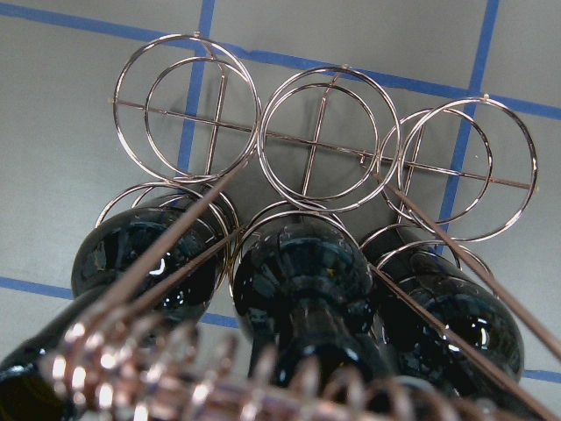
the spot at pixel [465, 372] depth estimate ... 0.18 m
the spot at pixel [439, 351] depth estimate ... 0.20 m
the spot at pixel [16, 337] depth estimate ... 0.38 m
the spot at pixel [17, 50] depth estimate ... 0.34 m
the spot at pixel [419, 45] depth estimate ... 0.34 m
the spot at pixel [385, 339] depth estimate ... 0.23 m
